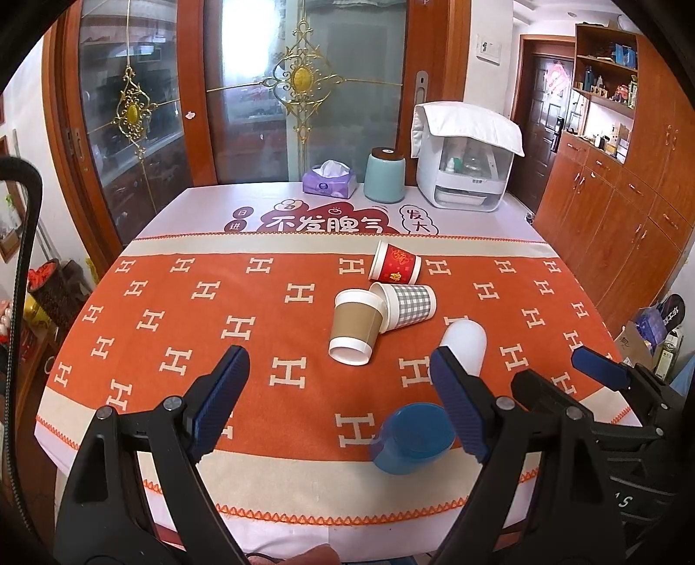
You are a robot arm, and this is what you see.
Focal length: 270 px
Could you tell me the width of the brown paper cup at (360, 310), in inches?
About 2.4 inches.

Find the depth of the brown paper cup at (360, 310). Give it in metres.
About 0.345 metres from the camera.

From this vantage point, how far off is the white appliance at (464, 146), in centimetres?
Its depth is about 61.0 centimetres.

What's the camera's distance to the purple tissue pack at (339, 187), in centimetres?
Around 70.8 centimetres.

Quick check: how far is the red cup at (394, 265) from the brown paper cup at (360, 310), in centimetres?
The distance is about 12.6 centimetres.

